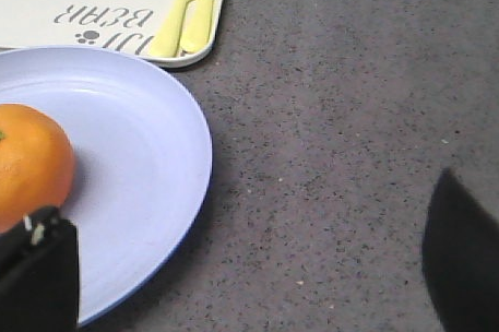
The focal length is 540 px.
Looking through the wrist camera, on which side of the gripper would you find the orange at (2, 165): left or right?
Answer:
Left
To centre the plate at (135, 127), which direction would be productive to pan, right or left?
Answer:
Left
